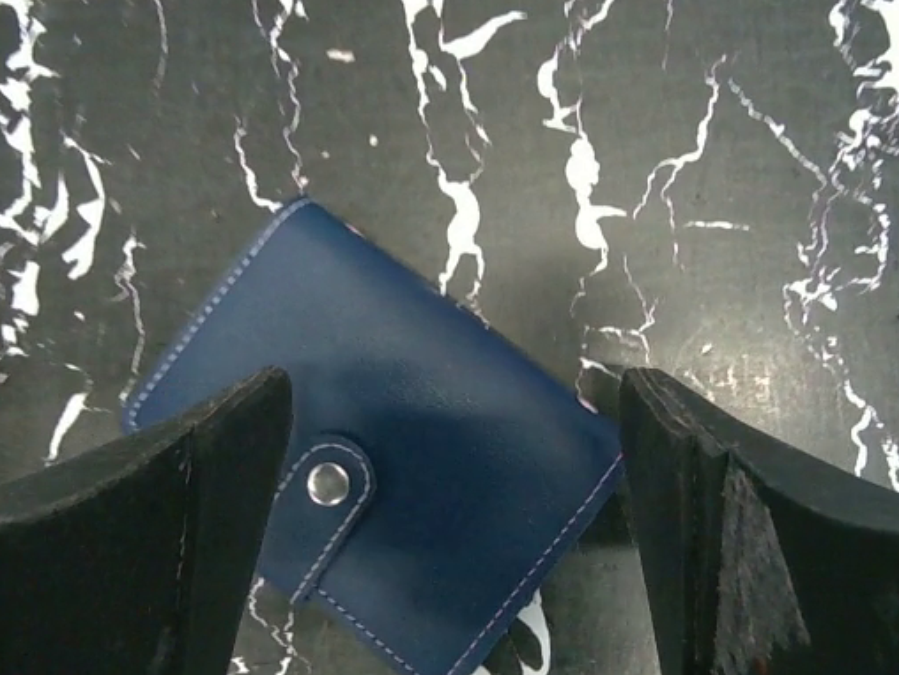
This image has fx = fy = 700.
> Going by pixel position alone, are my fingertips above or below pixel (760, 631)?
above
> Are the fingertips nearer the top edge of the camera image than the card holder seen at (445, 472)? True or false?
true
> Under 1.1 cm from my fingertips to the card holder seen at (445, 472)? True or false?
false
